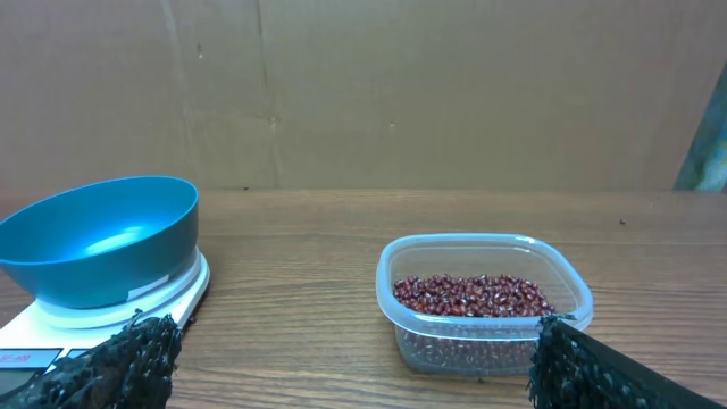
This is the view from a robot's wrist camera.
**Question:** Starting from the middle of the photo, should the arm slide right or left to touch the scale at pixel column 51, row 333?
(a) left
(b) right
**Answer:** (a) left

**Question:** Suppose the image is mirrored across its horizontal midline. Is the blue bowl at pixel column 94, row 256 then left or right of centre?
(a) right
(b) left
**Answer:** (b) left

